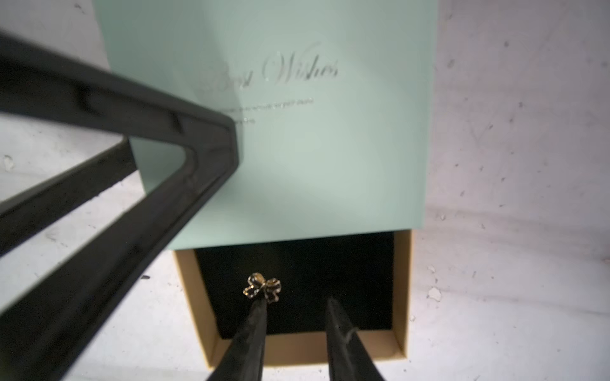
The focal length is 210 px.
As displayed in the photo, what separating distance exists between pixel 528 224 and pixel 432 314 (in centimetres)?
6.5

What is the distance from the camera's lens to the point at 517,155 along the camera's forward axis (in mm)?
99

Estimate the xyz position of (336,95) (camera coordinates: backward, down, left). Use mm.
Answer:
(-69, -28, -12)

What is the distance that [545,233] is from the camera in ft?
0.354

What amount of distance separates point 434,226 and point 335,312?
0.066 meters

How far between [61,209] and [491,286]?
192 mm

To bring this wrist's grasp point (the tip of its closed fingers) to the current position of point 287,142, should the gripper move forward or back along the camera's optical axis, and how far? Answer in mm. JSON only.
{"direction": "back", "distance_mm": 23}

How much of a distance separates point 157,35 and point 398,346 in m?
0.158

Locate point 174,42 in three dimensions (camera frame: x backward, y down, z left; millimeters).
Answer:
(-64, -42, 37)

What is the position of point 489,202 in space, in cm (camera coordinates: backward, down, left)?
(-10.5, 0.6, -9.4)

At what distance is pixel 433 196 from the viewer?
0.105 meters

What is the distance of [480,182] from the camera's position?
103mm

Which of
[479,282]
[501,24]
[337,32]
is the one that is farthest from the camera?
[479,282]

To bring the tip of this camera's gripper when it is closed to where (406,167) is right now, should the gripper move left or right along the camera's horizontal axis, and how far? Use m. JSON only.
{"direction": "right", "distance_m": 0.036}

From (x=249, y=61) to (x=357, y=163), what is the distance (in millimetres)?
46

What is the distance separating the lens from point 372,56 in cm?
6.6

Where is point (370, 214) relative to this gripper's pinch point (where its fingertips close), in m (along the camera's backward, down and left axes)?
(0.019, -0.042, -0.025)

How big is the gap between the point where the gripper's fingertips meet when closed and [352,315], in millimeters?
38

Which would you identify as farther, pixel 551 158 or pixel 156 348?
pixel 156 348

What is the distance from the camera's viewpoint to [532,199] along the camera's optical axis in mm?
104

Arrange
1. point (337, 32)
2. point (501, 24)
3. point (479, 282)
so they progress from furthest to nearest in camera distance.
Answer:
1. point (479, 282)
2. point (501, 24)
3. point (337, 32)

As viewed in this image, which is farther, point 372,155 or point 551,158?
point 551,158

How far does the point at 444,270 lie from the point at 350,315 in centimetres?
5.5

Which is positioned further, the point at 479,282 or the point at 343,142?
the point at 479,282

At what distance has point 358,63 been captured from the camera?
6.7 centimetres

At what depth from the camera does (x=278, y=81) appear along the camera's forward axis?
68 mm

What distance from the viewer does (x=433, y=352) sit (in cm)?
12.7
